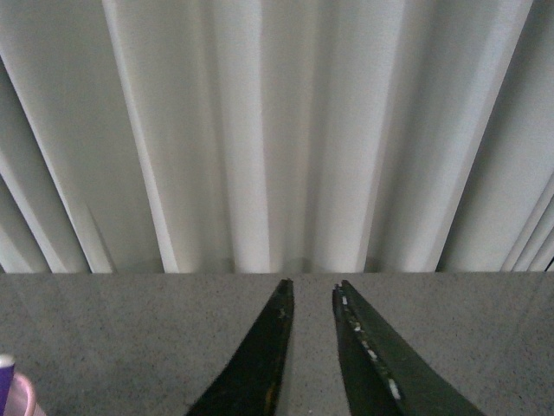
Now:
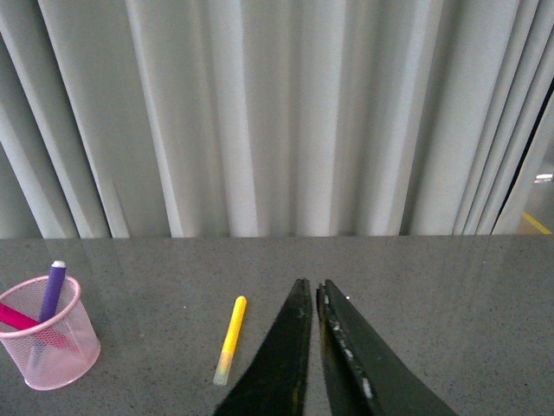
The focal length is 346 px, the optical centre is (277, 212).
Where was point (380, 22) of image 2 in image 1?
[440, 11]
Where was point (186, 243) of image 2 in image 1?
[182, 281]
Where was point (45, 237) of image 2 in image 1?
[8, 272]
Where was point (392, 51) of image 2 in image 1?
[456, 51]
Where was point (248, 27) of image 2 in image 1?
[268, 14]
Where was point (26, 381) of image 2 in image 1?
out of view
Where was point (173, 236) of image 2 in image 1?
[166, 270]
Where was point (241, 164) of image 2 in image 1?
[252, 189]
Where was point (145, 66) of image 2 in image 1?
[126, 65]
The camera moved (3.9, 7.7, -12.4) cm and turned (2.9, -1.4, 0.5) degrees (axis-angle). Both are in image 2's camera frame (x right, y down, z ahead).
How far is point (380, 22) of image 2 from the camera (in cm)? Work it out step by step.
Match in image 1: (440, 11)
Lens distortion: small
Without the rotation = (440, 11) rotated by (-2.9, 1.4, -0.5) degrees = (444, 30)
Parallax in x = 444 − 380 = 64 px
Pixels from centre = 444 − 277 = 167 px
Depth = (focal length × move right − pixels from centre × move ahead) ÷ parallax = (346 × 3.9 − 167 × (-12.4)) ÷ 64 = (1349.4 − (-2070.8)) ÷ 64 = 3420.2 ÷ 64 = 53.4 cm
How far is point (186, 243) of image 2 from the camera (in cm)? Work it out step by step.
Match in image 1: (182, 281)
Lens distortion: small
Without the rotation = (182, 281) rotated by (-2.9, 1.4, -0.5) degrees = (191, 300)
Parallax in y = 300 − 243 = 57 px
Pixels from centre = 300 − 212 = 88 px
Depth = (focal length × move down − pixels from centre × move ahead) ÷ parallax = (346 × 7.7 − 88 × (-12.4)) ÷ 57 = (2664.2 − (-1091.2)) ÷ 57 = 3755.4 ÷ 57 = 65.9 cm
